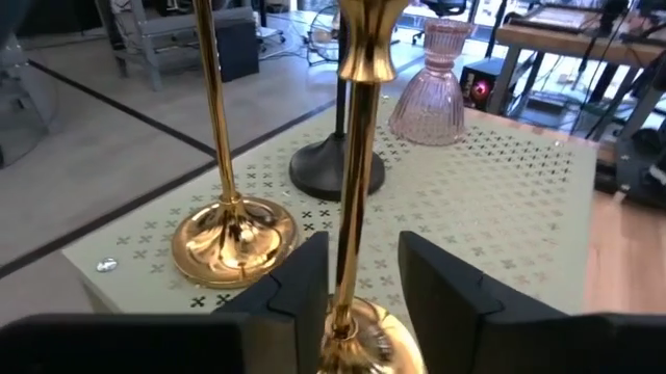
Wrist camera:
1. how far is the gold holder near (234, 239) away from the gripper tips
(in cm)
About 8.9 centimetres
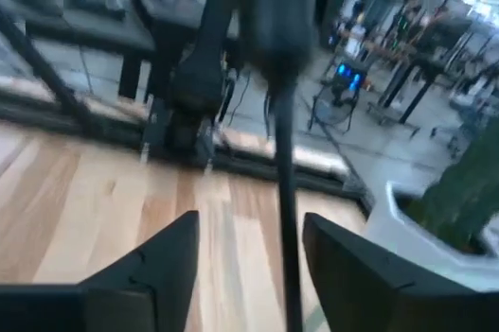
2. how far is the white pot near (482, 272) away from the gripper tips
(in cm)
About 28.4 centimetres
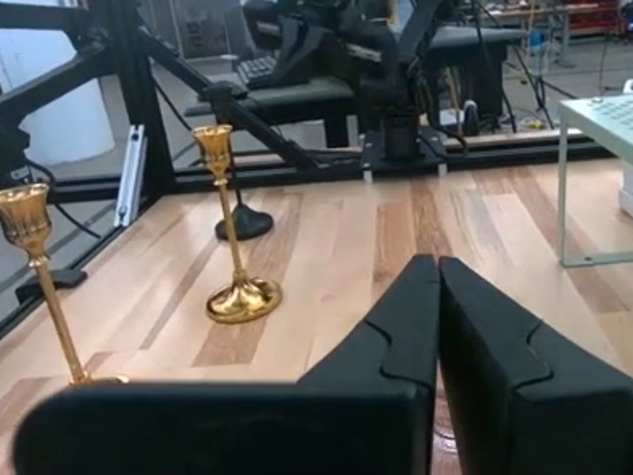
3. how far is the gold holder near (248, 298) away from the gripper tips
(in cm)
About 37.9 centimetres
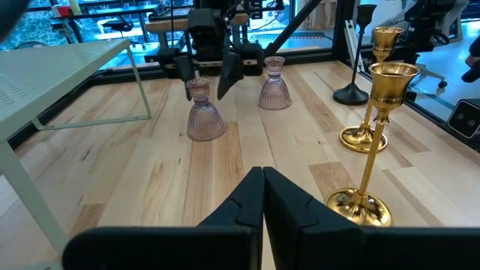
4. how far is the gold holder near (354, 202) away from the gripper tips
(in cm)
About 19.6 centimetres
